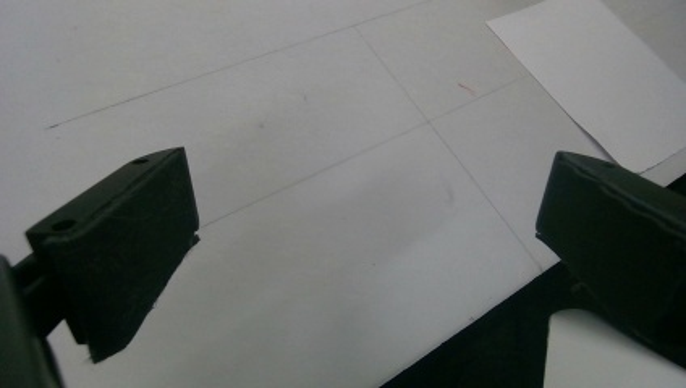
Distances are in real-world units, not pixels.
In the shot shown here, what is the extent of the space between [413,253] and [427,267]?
10 mm

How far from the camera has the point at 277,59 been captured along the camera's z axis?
22.7 centimetres

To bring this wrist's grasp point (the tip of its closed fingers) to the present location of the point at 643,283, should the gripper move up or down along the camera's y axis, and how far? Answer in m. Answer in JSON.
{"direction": "down", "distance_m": 0.021}

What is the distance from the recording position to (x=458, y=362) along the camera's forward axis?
0.164 meters

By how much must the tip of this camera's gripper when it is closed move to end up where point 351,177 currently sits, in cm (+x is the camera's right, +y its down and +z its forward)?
(0.0, -0.5, 8.9)

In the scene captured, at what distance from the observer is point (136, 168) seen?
0.073 m

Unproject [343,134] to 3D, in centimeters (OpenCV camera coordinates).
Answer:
(0.0, -3.5, 20.8)

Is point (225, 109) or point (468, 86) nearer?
point (225, 109)

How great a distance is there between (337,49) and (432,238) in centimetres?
14.1

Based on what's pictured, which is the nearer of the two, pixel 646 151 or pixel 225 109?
pixel 225 109

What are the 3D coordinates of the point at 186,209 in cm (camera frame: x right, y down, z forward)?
(-3.7, 0.4, 8.3)

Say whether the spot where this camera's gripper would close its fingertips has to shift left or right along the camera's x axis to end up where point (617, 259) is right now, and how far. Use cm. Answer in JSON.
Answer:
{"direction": "right", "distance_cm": 5.0}

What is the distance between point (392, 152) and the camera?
20.6cm

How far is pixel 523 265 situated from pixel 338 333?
104 millimetres

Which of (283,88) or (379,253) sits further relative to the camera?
(283,88)

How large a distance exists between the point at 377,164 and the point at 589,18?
0.229 m

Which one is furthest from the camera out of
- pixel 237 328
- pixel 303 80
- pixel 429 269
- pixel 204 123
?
pixel 303 80

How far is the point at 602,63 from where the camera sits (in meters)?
0.258

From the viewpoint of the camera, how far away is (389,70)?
9.20 inches

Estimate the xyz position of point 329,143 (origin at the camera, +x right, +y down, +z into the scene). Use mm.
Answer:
(-8, -30, 204)

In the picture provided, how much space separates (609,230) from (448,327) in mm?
114

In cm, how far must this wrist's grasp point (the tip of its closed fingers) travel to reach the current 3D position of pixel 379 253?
8.1

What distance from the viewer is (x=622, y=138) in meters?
0.230

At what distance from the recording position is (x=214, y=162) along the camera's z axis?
19.1 cm

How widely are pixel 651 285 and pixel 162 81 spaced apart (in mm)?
235

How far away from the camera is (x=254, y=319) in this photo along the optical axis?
0.524 feet

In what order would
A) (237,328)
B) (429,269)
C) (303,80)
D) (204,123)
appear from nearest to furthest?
(237,328) → (429,269) → (204,123) → (303,80)
